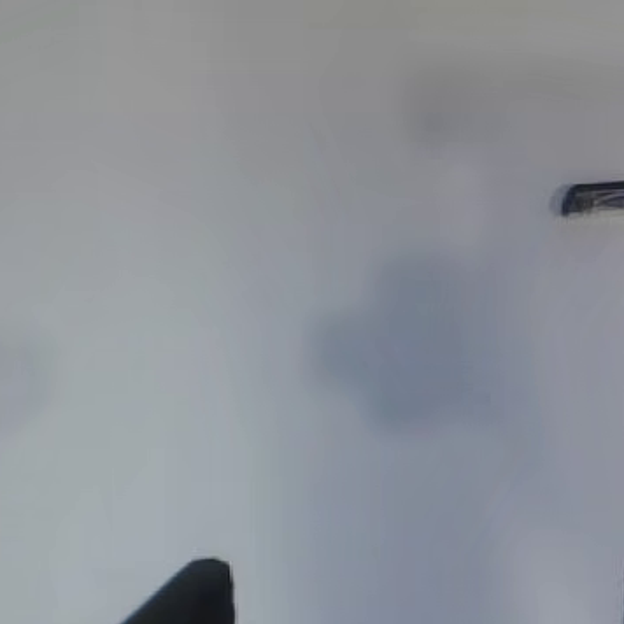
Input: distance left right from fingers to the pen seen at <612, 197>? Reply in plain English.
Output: The horizontal offset in the image from the tool tip to the pen seen at <612, 197> is 7.7 cm to the right.
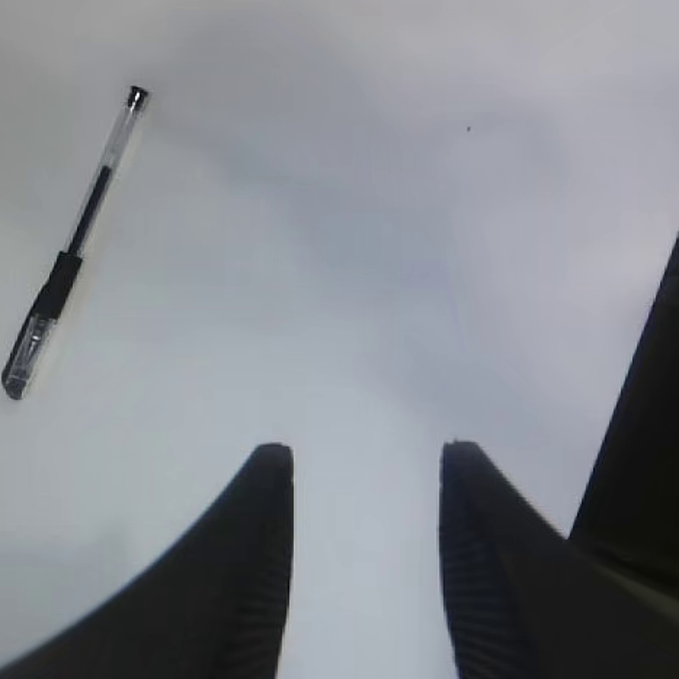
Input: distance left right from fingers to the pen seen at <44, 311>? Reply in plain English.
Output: The horizontal offset in the image from the tool tip to the pen seen at <44, 311> is 14.2 cm to the left.
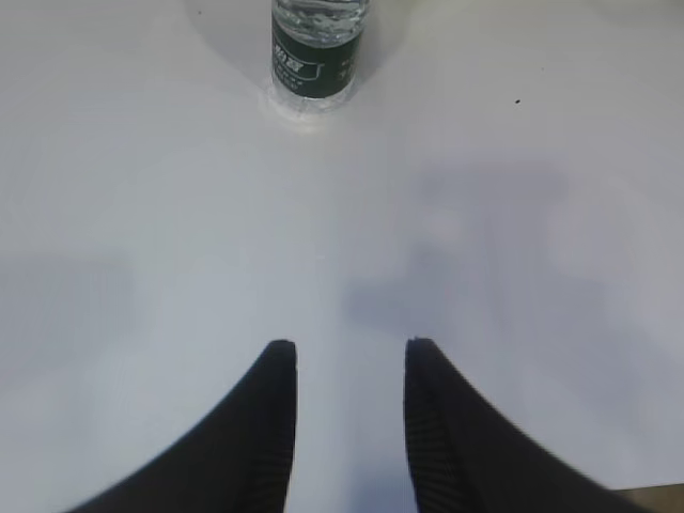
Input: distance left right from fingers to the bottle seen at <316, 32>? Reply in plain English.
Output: The horizontal offset in the image from the tool tip to the bottle seen at <316, 32> is 1.8 cm to the left.
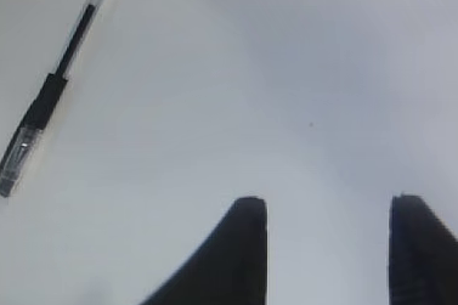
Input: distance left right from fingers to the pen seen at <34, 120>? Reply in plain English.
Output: The horizontal offset in the image from the tool tip to the pen seen at <34, 120> is 15.4 cm to the left.
